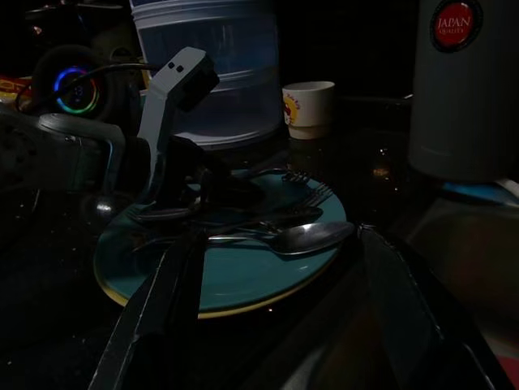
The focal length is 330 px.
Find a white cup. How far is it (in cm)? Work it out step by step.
Pixel: (309, 101)
Endpoints: (285, 112), (332, 108)
Size in the image = √((332 - 285)² + (112 - 108)²) = 47 px
Actual size ≈ 7.6 cm
Depth = focal length · actual size / size in the image = 330 · 7.6 / 47 = 53.4 cm
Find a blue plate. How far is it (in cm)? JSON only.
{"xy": [246, 276], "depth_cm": 23.8}
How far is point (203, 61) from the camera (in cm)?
26.2
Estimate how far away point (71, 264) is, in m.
0.287
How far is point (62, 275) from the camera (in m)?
0.276
